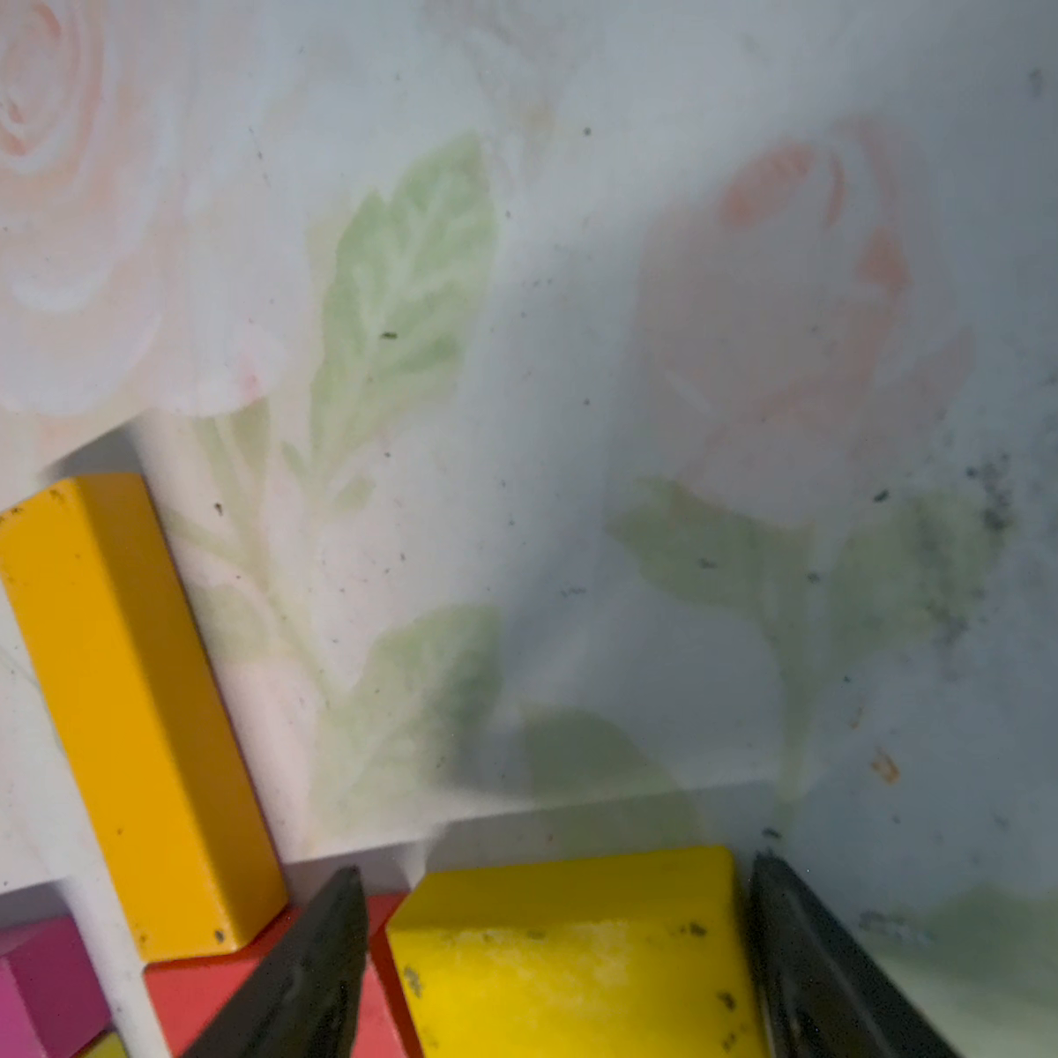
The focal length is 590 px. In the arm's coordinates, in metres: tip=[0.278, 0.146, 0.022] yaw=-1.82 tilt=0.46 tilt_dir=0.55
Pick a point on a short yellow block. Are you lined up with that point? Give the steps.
Short yellow block: at (567, 953)
Spot straight below the gripper: (565, 882)
Gap right in the image ≈ 0.002 m
Gap up in the image ≈ -0.008 m
Image right, in the arm's axes = (cos(yaw), sin(yaw)) = (cos(-1.82), sin(-1.82)) = (-0.247, -0.969)
Image up, in the arm's axes = (-sin(yaw), cos(yaw)) = (0.969, -0.247)
Move = gap right × image right + gap up × image up = 0.002 × (-0.247, -0.969) + (-0.008) × (0.969, -0.247) = (-0.008, 0.000) m
Target = tip + move = (0.278, 0.146) + (-0.008, 0.000) = (0.270, 0.146) m
Distance to move = √((-0.008)² + 0.000²) = 0.008 m
Lined up (within 0.02 m)? 0.008 < 0.02, so yes
